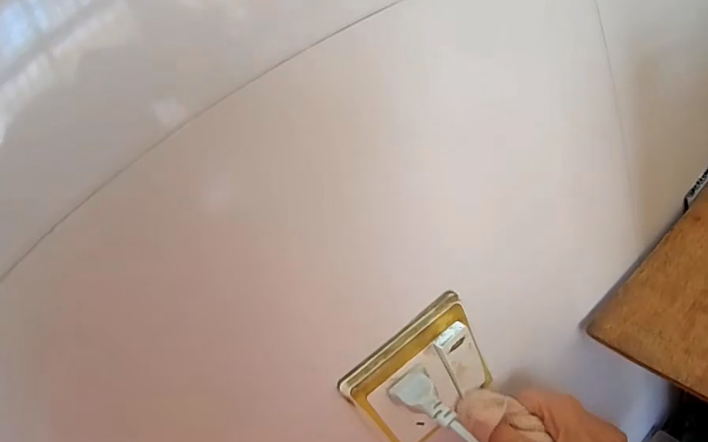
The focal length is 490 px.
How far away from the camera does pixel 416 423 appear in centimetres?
27.0

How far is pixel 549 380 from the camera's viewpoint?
35.2cm

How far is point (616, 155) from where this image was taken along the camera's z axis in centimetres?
32.9

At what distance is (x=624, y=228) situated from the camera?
1.183ft

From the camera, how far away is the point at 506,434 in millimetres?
276

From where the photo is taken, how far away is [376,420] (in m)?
0.26

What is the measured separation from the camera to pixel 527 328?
336mm

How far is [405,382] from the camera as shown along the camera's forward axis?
25.4cm

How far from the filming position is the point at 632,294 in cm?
35.0
